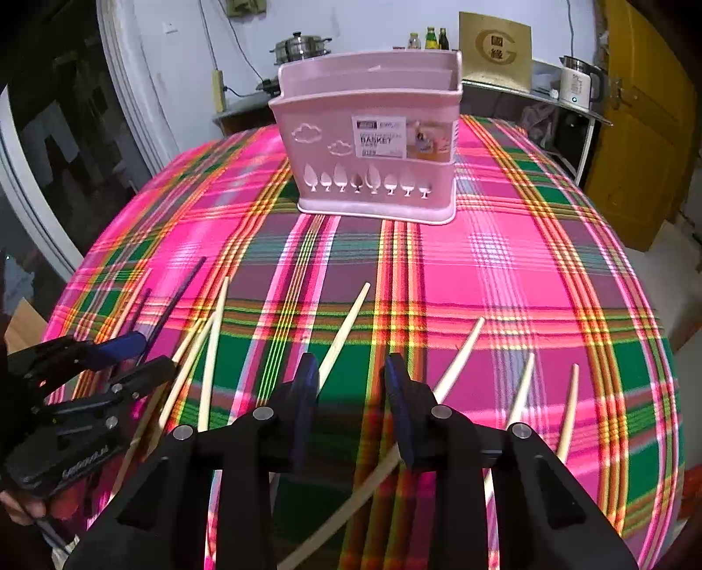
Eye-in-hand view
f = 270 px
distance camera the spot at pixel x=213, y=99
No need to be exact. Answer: It's about 93cm away.
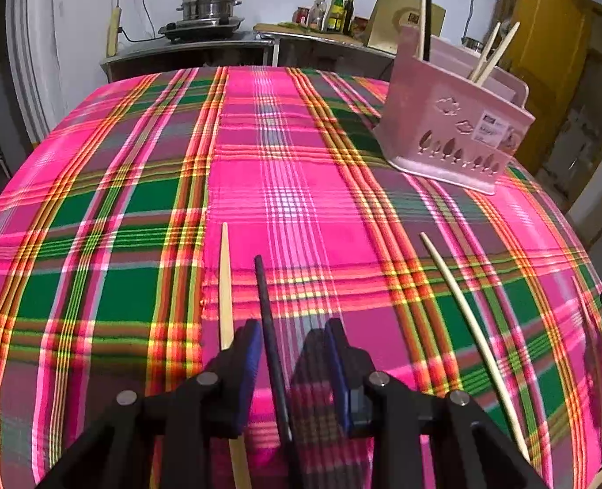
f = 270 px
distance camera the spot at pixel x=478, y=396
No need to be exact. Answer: It's about 11cm away.
